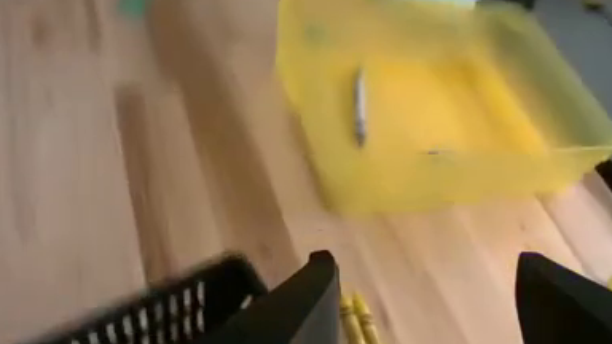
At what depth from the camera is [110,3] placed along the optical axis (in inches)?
17.02

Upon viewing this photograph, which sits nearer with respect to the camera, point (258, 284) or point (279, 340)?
point (279, 340)

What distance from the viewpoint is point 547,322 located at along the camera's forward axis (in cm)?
8.3

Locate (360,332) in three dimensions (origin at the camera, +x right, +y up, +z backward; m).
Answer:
(0.033, -0.094, -0.300)

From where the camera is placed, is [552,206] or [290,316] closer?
[290,316]

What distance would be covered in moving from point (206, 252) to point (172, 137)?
0.09 meters

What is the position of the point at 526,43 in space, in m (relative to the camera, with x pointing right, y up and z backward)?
(0.217, 0.127, -0.485)

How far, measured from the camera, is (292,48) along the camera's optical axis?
1.305ft

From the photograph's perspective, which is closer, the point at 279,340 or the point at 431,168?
the point at 279,340

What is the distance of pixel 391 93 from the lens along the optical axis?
1.496 feet

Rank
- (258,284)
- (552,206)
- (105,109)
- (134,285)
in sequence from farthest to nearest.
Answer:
(552,206) > (105,109) > (134,285) > (258,284)

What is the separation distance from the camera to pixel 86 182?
0.33 meters

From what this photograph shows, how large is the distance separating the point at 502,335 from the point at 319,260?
27.2 centimetres

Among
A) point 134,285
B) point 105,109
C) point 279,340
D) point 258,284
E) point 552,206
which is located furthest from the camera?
point 552,206

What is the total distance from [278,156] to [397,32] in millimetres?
183

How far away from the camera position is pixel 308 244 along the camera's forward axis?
334 millimetres

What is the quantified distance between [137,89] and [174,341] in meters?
0.19

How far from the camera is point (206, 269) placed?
0.24 meters

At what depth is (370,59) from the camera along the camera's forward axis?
47.8cm

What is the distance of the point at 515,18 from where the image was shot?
488 mm

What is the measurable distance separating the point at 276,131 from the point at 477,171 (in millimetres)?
149

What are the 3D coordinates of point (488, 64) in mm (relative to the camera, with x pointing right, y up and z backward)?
(188, 111, -515)
